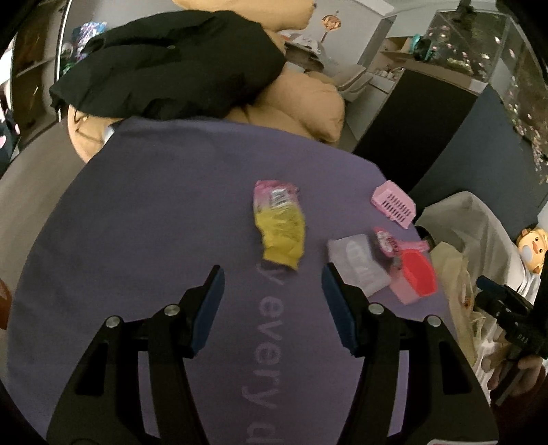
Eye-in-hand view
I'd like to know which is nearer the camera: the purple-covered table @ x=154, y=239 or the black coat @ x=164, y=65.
the purple-covered table
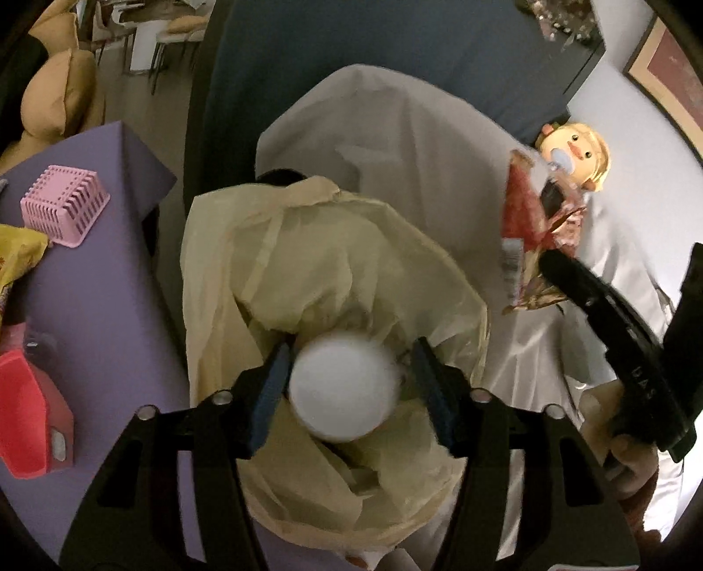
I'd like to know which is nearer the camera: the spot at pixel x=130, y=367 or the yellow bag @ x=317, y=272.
the spot at pixel x=130, y=367
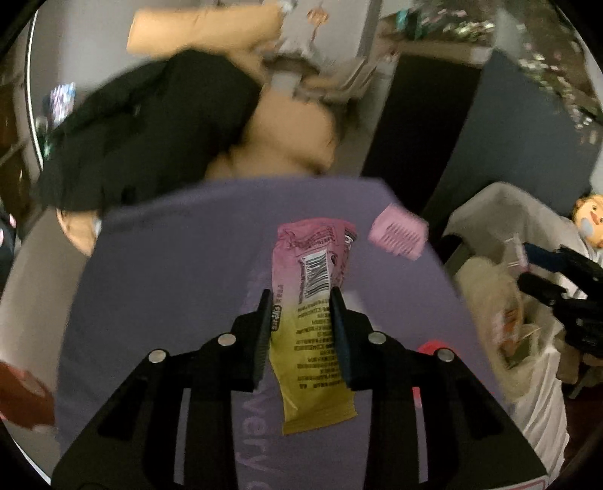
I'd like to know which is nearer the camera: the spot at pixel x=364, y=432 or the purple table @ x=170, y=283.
the spot at pixel x=364, y=432
